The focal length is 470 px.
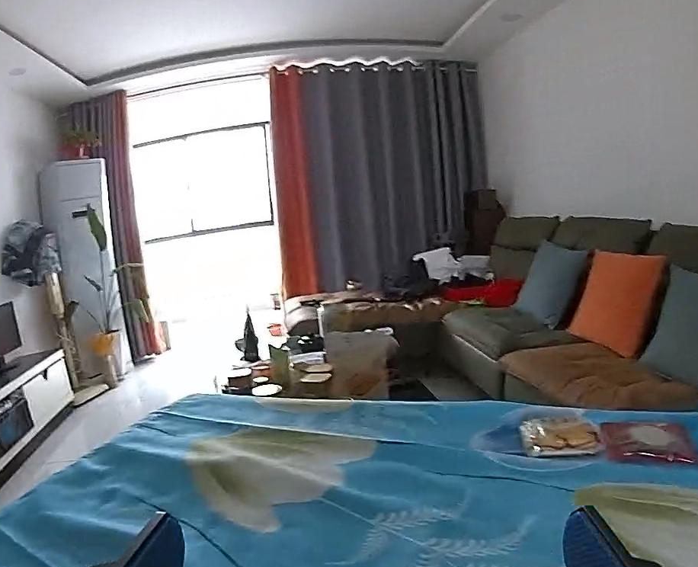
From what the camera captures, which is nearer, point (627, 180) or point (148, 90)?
point (627, 180)

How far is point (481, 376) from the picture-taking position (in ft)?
6.285

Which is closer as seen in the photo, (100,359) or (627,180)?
(627,180)

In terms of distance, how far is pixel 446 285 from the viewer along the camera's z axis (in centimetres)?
285.8

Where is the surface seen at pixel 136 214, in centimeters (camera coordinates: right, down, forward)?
(-168.6, -61.8, 346.7)

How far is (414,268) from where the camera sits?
2951 millimetres

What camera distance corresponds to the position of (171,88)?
3.519 metres

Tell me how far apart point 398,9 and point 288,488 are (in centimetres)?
324.7

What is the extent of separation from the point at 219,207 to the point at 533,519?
394.4cm

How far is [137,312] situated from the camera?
3.440 m

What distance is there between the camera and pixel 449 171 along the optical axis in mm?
3770

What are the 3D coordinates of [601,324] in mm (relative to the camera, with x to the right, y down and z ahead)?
(991, 122, 1655)

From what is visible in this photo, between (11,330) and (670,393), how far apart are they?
127.38 inches

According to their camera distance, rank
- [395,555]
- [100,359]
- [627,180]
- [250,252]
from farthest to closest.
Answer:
[250,252] > [100,359] > [627,180] > [395,555]

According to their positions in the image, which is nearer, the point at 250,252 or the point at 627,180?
the point at 627,180

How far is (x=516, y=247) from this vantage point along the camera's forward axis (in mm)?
2753

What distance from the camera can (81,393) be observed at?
107.04 inches

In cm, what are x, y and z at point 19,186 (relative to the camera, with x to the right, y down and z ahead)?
(-230.7, -83.0, 268.7)

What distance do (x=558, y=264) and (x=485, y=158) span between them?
1983mm

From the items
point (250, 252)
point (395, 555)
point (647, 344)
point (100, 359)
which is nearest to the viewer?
point (395, 555)

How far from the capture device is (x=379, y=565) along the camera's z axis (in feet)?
0.714

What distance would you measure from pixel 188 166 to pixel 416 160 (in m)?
1.900

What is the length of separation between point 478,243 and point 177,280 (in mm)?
2519
